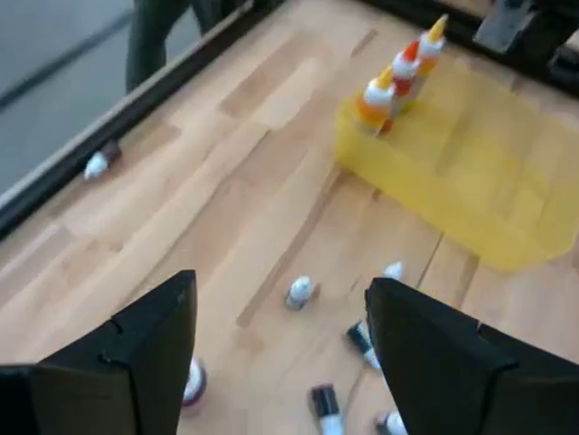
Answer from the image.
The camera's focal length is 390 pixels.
1. How far is the orange-tipped bottle near column 374, row 102 beyond where the jaws currently end, along the gripper axis?
(1) 22in
(2) 7in
(3) 4in
(4) 12in
4
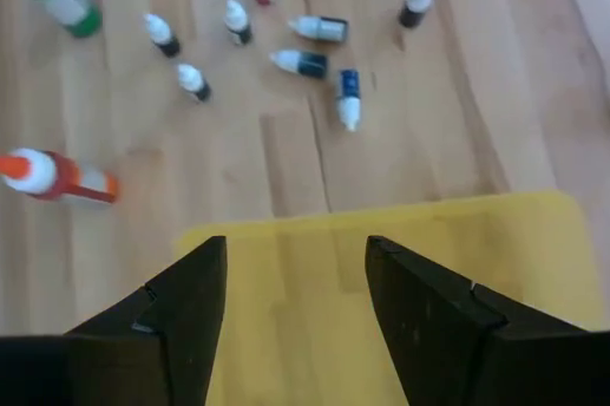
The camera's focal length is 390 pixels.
2. How far is the orange-capped food coloring bottle near column 40, row 174 beyond where the jaws currently end, along the gripper axis?
(1) 1in
(2) 3in
(3) 5in
(4) 2in
3
